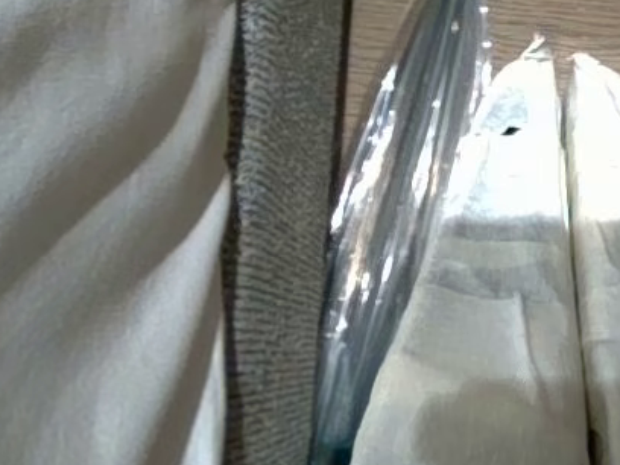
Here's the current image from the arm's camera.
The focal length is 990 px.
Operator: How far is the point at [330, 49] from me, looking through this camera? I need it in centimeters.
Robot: 53.9 centimeters.
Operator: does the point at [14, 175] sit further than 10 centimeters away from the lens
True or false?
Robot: True.
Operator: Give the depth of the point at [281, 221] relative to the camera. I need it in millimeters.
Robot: 428 millimeters.
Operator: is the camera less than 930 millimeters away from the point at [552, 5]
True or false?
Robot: True.
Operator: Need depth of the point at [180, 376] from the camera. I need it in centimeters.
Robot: 29.3 centimeters.
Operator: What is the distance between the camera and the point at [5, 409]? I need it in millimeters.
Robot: 216 millimeters.
